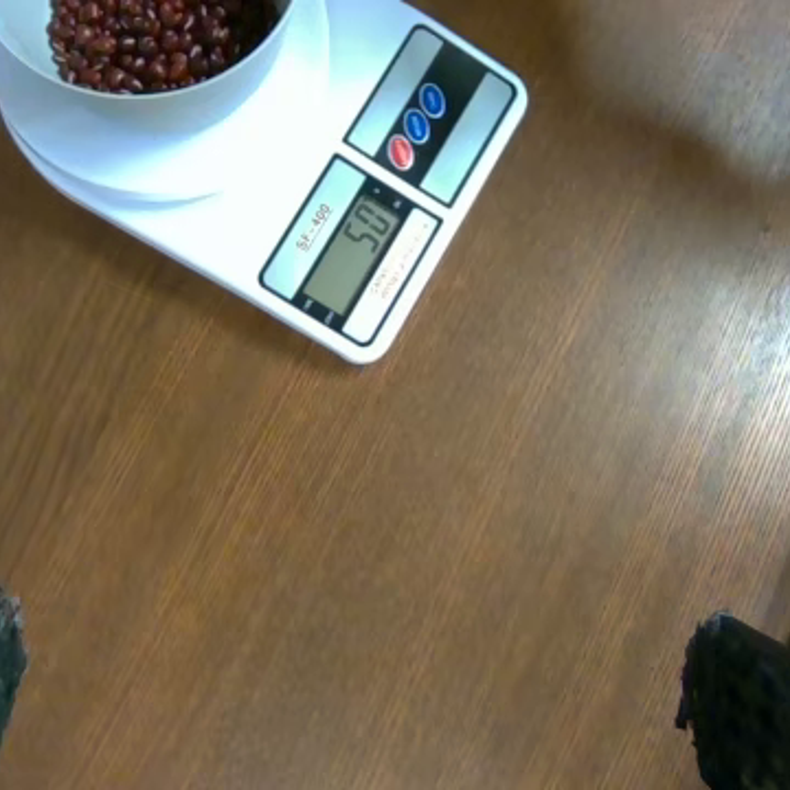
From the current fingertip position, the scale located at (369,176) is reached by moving 0cm right, 2cm up and 25cm forward.
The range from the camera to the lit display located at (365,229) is 31cm.
